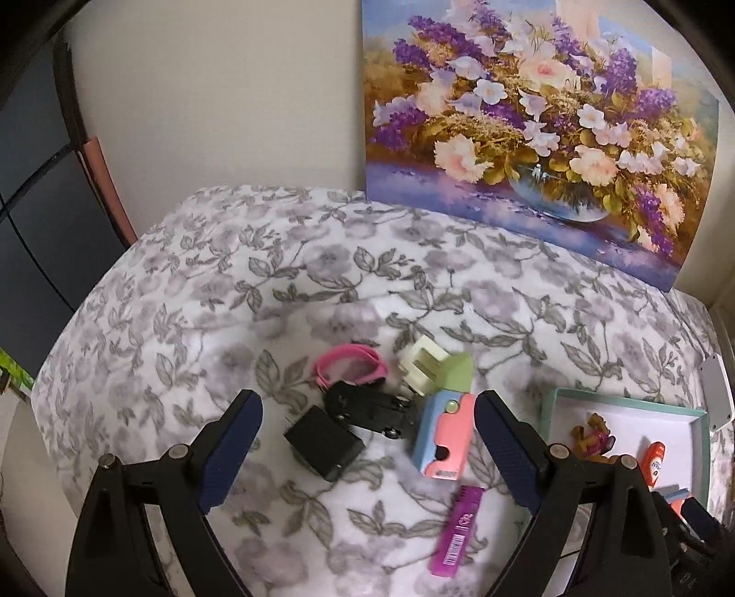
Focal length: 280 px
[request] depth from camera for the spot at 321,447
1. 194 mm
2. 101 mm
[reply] 1
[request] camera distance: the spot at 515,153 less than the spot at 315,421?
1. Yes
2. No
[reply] 2
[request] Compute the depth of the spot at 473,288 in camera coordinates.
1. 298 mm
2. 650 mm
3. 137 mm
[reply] 1
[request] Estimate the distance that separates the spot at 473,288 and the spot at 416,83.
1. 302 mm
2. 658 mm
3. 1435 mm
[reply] 1
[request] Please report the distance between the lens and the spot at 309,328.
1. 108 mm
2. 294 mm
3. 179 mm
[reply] 2
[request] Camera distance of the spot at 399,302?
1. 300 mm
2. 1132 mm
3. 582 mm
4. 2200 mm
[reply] 1
